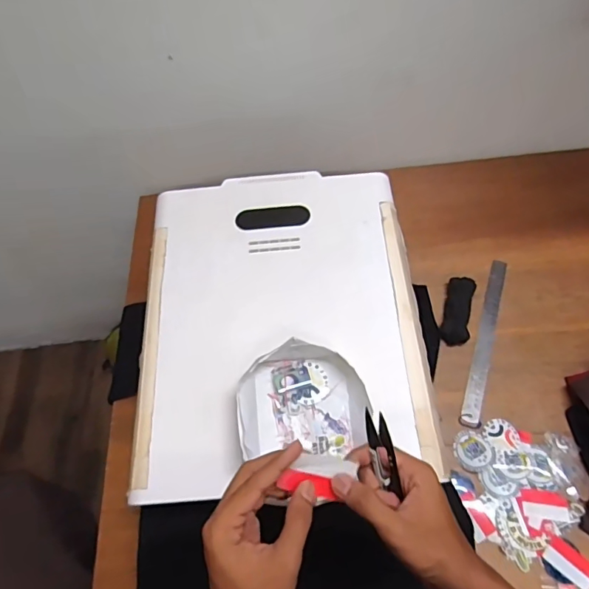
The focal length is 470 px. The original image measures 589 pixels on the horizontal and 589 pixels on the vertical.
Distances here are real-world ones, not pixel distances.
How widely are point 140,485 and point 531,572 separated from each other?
55.5cm

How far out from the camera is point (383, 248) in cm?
73.3

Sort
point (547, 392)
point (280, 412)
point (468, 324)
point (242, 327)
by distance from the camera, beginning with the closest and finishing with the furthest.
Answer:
point (280, 412)
point (242, 327)
point (547, 392)
point (468, 324)

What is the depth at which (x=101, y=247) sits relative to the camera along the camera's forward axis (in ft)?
5.953

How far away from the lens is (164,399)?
64.7 cm

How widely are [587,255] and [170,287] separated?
764mm

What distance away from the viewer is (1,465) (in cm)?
154.5

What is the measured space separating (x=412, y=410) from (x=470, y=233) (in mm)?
463

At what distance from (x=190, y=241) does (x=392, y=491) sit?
0.501 metres

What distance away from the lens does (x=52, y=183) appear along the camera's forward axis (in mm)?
1779

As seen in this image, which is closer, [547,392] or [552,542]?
[552,542]

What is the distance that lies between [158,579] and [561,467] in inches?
24.80

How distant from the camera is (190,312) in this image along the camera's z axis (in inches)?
27.67

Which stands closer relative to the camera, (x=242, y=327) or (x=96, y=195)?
(x=242, y=327)

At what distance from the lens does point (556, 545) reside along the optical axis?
2.217ft

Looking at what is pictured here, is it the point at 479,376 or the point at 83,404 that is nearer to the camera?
the point at 479,376

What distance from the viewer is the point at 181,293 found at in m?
0.717

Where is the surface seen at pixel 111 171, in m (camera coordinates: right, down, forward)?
(-0.708, -0.479, 1.823)

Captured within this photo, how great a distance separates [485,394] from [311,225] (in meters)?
0.405

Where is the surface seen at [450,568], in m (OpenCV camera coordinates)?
(0.121, 0.213, 0.368)

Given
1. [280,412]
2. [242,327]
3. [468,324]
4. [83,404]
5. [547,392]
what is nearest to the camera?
[280,412]

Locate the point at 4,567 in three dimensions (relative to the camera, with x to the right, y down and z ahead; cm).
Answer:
(-58.1, 54.7, 94.5)

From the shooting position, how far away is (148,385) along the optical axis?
2.173 feet
